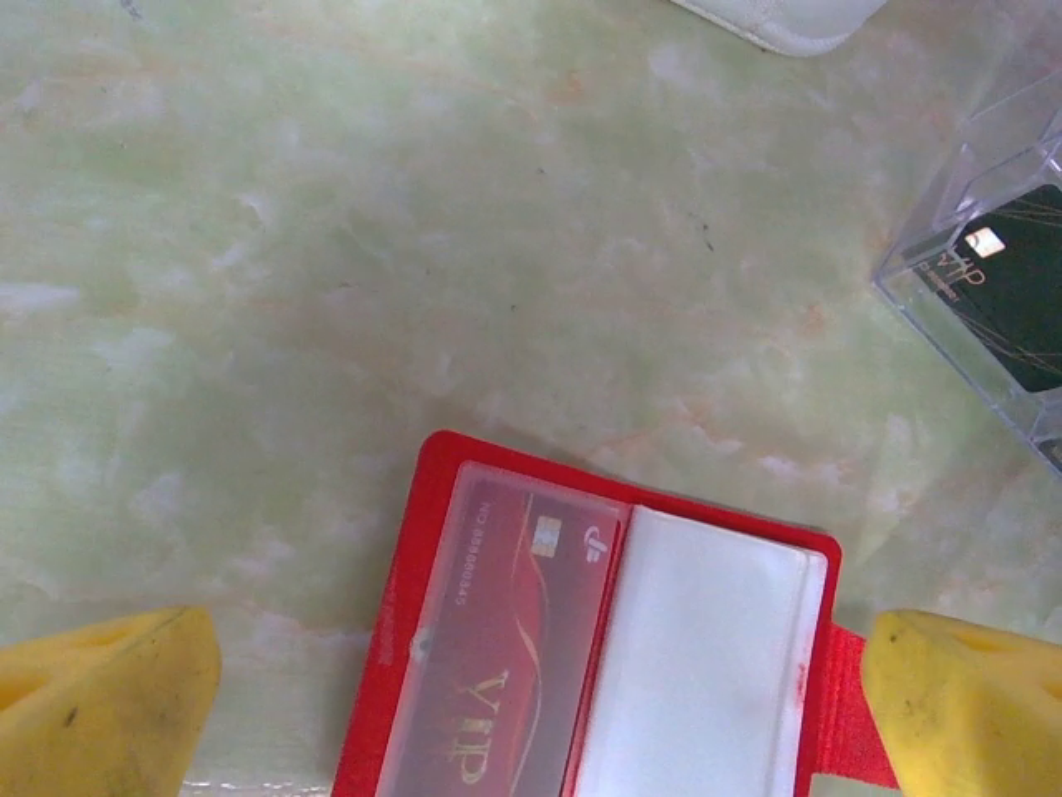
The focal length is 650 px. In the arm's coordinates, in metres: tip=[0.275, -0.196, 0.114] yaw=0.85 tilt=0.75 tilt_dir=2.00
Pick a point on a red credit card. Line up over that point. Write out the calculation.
Red credit card: at (495, 676)
Spot straight below the gripper: (426, 557)
Error right in the picture ≈ 0.020 m
Error up in the picture ≈ -0.032 m
Picture right, in the arm's axes = (cos(yaw), sin(yaw)) = (cos(0.85), sin(0.85)) = (0.660, 0.751)
Picture up, in the arm's axes = (-sin(yaw), cos(yaw)) = (-0.751, 0.660)
Move = error right × picture right + error up × picture up = 0.020 × (0.660, 0.751) + (-0.032) × (-0.751, 0.660) = (0.037, -0.006) m
Target = tip + move = (0.275, -0.196) + (0.037, -0.006) = (0.312, -0.202) m
Length of the move = √(0.037² + (-0.006)²) = 0.037 m
Lined up before moving (within 0.02 m)? 0.037 ≥ 0.02, so no
